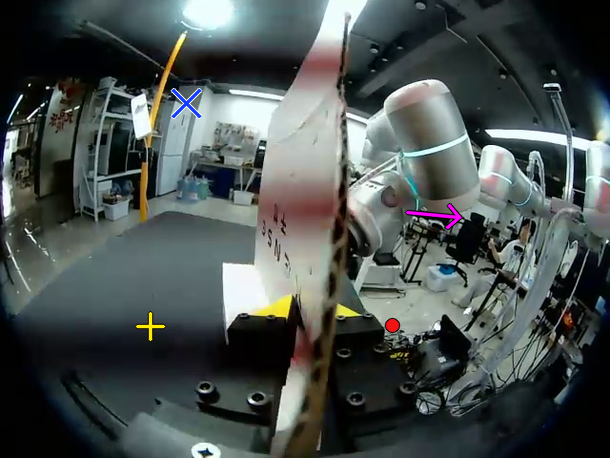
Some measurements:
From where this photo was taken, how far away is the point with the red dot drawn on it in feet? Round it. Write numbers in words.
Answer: five feet
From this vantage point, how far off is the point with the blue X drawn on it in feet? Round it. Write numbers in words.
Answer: twelve feet
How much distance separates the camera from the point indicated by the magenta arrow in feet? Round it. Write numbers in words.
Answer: sixteen feet
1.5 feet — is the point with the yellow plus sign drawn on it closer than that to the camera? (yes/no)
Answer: yes
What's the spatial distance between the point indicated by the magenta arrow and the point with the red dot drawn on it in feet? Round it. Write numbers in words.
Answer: seventeen feet
